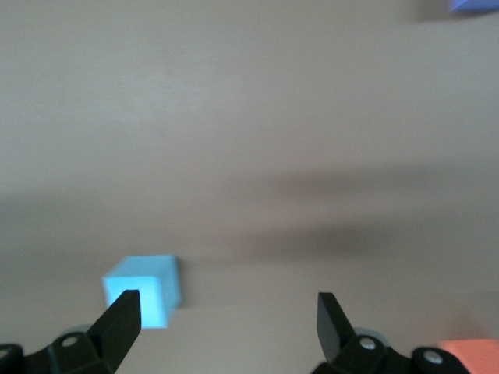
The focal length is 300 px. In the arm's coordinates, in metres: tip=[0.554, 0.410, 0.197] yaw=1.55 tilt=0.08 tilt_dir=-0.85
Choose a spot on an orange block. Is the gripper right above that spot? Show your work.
Orange block: at (477, 354)
Spot straight below the gripper: (250, 209)
Error right in the image ≈ 0.272 m
Error up in the image ≈ -0.172 m
Image right, in the arm's axes = (cos(yaw), sin(yaw)) = (cos(1.55), sin(1.55)) = (0.021, 1.000)
Image up, in the arm's axes = (-sin(yaw), cos(yaw)) = (-1.000, 0.021)
Move = error right * image right + error up * image up = 0.272 * (0.021, 1.000) + (-0.172) * (-1.000, 0.021) = (0.178, 0.268) m
New position = tip + move = (0.554, 0.410) + (0.178, 0.268) = (0.732, 0.678) m
Distance to move = sqrt(0.178^2 + 0.268^2) = 0.322 m
Lined up (within 0.02 m)? 0.322 >= 0.02, so no
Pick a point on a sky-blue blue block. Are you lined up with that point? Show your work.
Sky-blue blue block: at (150, 274)
Spot straight below the gripper: (250, 209)
Error right in the image ≈ -0.106 m
Error up in the image ≈ -0.057 m
Image right, in the arm's axes = (cos(yaw), sin(yaw)) = (cos(1.55), sin(1.55)) = (0.021, 1.000)
Image up, in the arm's axes = (-sin(yaw), cos(yaw)) = (-1.000, 0.021)
Move = error right * image right + error up * image up = -0.106 * (0.021, 1.000) + (-0.057) * (-1.000, 0.021) = (0.055, -0.107) m
New position = tip + move = (0.554, 0.410) + (0.055, -0.107) = (0.609, 0.303) m
Distance to move = sqrt(0.055^2 + (-0.107)^2) = 0.120 m
Lined up (within 0.02 m)? 0.120 >= 0.02, so no
